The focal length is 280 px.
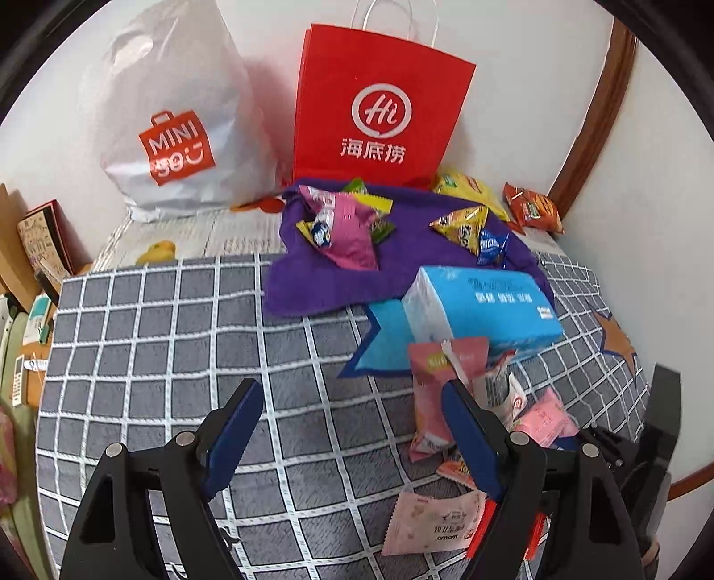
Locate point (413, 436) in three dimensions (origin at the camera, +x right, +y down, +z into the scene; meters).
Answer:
(0.047, 0.096, 0.189)

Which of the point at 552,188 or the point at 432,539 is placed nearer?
the point at 432,539

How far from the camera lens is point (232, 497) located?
0.14 meters

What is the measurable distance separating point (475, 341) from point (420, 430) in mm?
78

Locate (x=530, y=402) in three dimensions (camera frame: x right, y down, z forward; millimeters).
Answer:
(183, 95, 227)

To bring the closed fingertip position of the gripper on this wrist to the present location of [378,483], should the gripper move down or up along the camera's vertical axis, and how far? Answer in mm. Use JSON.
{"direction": "down", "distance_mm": 86}

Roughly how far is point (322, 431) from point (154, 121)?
371 millimetres

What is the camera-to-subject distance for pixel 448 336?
201mm

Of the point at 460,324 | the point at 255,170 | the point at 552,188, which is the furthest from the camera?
the point at 552,188

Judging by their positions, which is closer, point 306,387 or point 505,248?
point 306,387

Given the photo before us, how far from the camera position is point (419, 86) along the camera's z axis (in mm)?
269

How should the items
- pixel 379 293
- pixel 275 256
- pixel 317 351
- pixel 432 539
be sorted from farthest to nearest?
pixel 275 256 > pixel 379 293 > pixel 317 351 > pixel 432 539

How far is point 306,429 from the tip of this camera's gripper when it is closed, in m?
0.08

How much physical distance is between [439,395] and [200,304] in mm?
219

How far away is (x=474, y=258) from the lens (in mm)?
357

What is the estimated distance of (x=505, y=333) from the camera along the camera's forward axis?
205 millimetres

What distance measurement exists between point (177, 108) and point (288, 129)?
0.21 meters

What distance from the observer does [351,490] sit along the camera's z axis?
0.16m

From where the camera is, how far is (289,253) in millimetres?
255

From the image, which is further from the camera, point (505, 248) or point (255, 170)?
point (505, 248)

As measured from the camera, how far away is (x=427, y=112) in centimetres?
30.2

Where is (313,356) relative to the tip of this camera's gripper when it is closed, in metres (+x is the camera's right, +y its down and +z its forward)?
(-0.031, 0.004, 0.092)

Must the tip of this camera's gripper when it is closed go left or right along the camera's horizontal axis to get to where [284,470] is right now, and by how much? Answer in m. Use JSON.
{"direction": "left", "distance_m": 0.046}

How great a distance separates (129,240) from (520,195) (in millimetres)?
755

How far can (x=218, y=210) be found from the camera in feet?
1.11

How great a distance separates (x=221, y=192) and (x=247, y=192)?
1.59 inches

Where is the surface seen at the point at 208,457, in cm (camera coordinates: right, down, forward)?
(-4.1, 4.2, 6.2)
